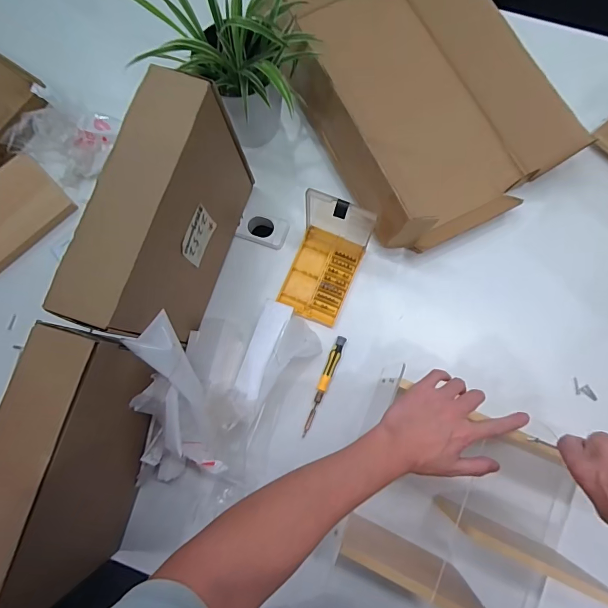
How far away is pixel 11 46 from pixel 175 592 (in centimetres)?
97.5

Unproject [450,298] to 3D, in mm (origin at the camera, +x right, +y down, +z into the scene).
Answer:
(265, -10, 692)

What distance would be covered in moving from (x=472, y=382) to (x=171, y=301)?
514 mm

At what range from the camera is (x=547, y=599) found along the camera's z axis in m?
0.579

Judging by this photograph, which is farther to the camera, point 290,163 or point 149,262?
point 290,163

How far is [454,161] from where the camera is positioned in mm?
721

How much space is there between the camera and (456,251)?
70.0 centimetres

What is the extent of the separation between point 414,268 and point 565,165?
12.99 inches

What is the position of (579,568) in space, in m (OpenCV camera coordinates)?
(0.406, 0.390, 0.564)

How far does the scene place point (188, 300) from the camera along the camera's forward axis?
612mm

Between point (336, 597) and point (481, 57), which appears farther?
point (481, 57)

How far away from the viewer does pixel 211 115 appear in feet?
1.566

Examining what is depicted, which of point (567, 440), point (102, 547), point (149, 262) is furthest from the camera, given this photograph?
point (102, 547)

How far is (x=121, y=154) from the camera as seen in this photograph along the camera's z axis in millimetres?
435

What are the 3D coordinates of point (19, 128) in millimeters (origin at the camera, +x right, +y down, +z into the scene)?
(-522, -321, 703)

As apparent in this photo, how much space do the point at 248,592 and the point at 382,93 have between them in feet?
2.588

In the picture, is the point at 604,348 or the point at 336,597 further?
the point at 604,348

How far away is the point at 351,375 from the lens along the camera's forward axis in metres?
0.670

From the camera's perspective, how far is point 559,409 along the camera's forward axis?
636 mm

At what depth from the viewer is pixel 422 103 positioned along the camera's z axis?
72.9 centimetres

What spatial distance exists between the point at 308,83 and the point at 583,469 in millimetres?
692

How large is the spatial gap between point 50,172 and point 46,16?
342mm

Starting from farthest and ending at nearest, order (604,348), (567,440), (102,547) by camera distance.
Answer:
(604,348) → (102,547) → (567,440)
